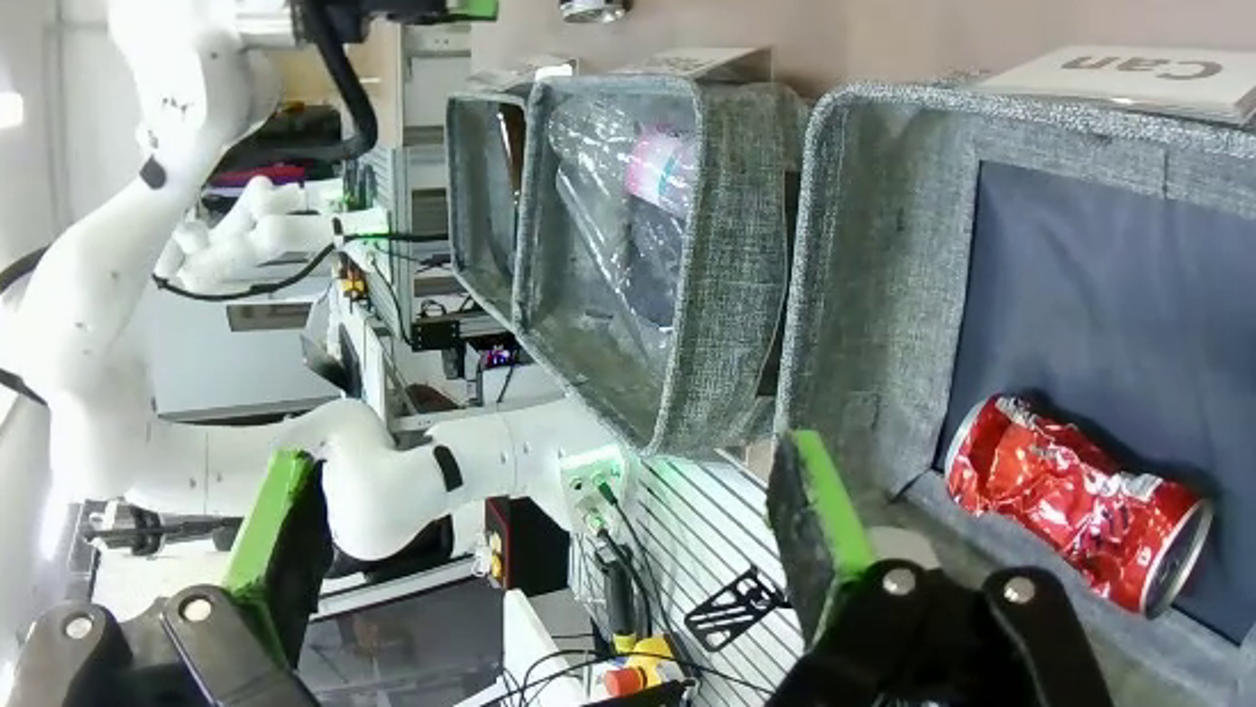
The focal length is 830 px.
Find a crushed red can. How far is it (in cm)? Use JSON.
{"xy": [1126, 529], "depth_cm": 23.8}
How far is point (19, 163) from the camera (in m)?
3.947
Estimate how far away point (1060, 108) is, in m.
0.229
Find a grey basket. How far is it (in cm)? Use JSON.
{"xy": [710, 403], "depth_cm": 44.8}
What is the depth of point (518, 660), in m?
1.231
